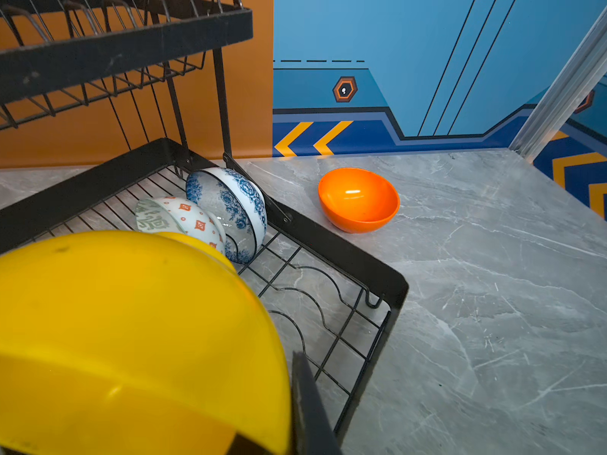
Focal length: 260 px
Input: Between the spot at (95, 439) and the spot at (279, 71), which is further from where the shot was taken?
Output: the spot at (279, 71)
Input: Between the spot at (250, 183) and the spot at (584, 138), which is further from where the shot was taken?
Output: the spot at (584, 138)
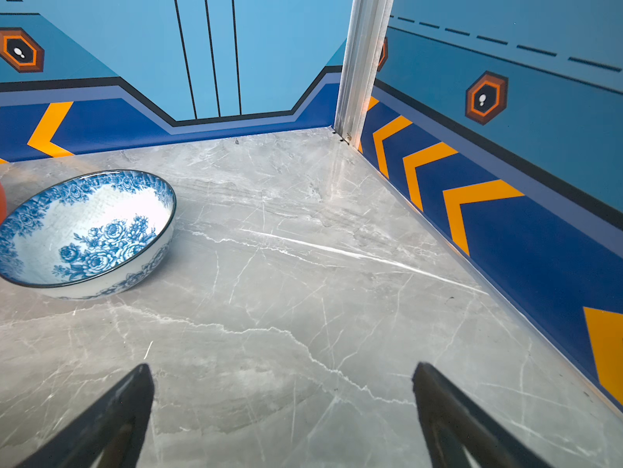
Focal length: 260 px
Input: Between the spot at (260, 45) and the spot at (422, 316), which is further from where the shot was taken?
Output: the spot at (260, 45)
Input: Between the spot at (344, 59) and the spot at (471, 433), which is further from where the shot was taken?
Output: the spot at (344, 59)
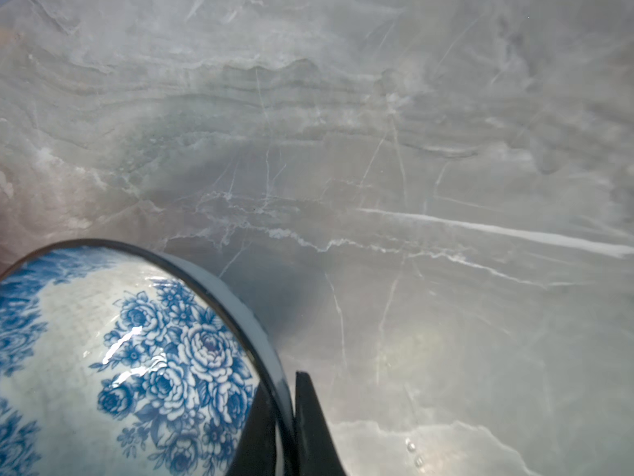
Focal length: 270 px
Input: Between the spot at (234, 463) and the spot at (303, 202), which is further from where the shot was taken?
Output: the spot at (303, 202)
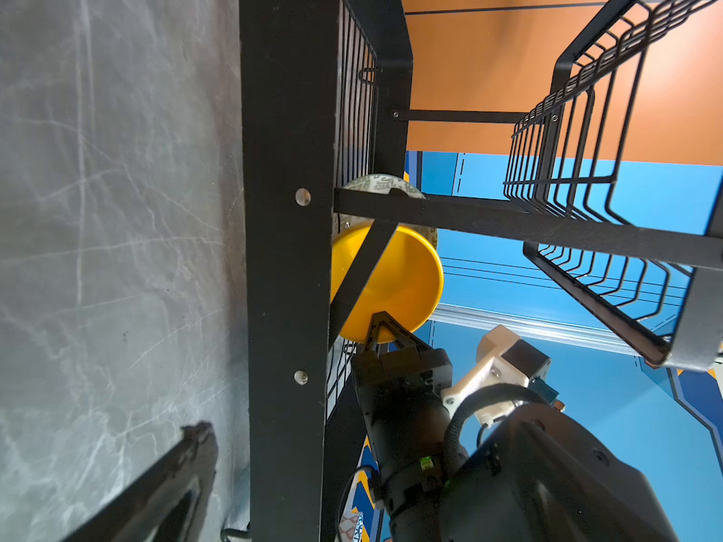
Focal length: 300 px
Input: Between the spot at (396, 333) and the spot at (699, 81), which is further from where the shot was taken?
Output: the spot at (699, 81)
